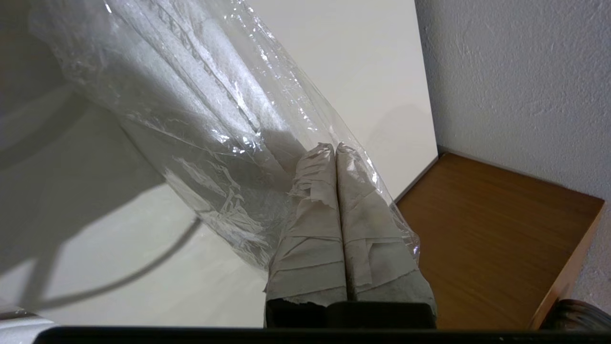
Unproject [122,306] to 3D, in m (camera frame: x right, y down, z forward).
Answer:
(-0.215, 0.155, 0.357)

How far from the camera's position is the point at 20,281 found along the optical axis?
1.034 feet

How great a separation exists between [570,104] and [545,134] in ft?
0.12

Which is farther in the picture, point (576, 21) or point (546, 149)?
point (546, 149)

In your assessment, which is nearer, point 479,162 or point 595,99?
point 595,99

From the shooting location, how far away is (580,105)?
0.808ft

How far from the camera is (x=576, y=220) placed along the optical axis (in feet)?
0.91

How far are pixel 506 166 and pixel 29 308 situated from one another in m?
0.54

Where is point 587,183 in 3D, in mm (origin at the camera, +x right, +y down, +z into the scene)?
(260, 10, 283)

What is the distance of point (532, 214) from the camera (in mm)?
301

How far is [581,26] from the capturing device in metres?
0.21

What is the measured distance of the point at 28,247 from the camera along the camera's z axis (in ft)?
0.99

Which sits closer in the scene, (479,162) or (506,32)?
(506,32)

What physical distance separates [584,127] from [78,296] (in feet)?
1.71

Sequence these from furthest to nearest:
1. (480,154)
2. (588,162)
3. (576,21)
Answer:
(480,154), (588,162), (576,21)

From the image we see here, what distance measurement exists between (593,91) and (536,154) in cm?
8.3

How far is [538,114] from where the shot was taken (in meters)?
0.28

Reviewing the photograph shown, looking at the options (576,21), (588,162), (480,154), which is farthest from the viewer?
(480,154)

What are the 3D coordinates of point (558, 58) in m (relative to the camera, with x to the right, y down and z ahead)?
(0.194, -0.088, 0.237)

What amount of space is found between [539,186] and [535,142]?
0.05m

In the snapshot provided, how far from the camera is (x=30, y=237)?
29.8cm

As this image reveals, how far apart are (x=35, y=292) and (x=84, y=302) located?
4.6 centimetres

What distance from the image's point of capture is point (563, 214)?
0.939 feet
